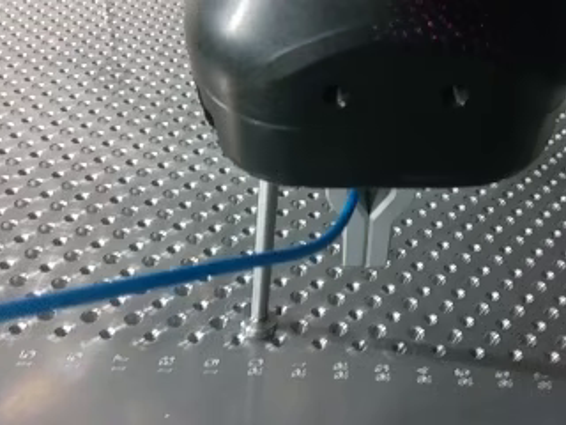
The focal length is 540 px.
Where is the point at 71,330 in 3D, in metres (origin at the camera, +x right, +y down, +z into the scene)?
(-0.098, 0.055, 0.257)

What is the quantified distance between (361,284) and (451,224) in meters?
0.09

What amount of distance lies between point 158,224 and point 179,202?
2.3cm

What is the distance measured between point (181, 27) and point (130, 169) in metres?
0.24

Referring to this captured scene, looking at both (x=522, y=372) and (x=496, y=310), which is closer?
(x=522, y=372)

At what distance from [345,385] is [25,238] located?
19.1cm

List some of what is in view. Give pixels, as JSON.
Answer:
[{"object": "post", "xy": [264, 247]}]

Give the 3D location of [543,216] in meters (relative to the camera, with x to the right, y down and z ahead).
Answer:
(0.179, 0.003, 0.358)

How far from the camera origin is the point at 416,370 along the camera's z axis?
251 millimetres

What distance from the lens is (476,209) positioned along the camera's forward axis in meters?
0.36

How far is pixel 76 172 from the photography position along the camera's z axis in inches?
13.84

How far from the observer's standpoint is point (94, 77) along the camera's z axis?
0.45 m

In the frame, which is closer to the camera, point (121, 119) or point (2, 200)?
point (2, 200)

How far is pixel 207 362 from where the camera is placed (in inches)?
9.78

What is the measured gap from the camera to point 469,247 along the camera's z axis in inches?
12.86

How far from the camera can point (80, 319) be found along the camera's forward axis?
26.2 centimetres

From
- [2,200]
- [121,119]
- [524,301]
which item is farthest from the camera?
[121,119]

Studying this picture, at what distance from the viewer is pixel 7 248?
0.969 ft
